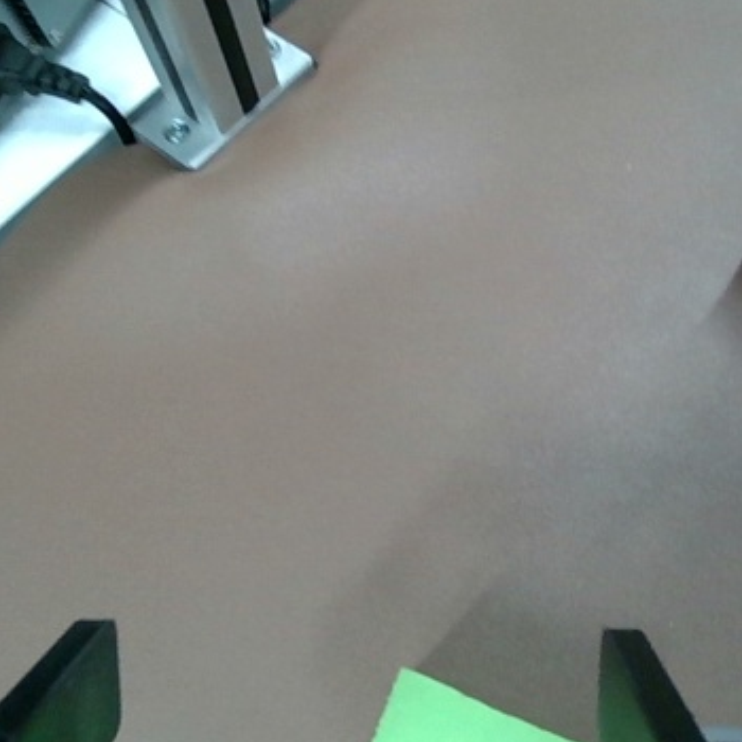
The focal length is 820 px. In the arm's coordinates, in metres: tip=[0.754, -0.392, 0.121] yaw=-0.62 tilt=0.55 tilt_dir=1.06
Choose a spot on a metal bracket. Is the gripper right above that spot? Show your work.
Metal bracket: pixel (225, 107)
Spot straight below the gripper: (390, 692)
Offset right in the picture ~ -0.075 m
Offset up in the picture ~ 0.241 m
Picture right, in the arm's axes = (cos(yaw), sin(yaw)) = (cos(-0.62), sin(-0.62)) = (0.814, -0.581)
Picture up, in the arm's axes = (-sin(yaw), cos(yaw)) = (0.581, 0.814)
Move = offset right * picture right + offset up * picture up = -0.075 * (0.814, -0.581) + 0.241 * (0.581, 0.814) = (0.079, 0.240) m
New position = tip + move = (0.754, -0.392) + (0.079, 0.240) = (0.833, -0.152) m
Distance to move = sqrt(0.079**2 + 0.240**2) = 0.253 m
Lined up (within 0.02 m)? 0.253 >= 0.02, so no
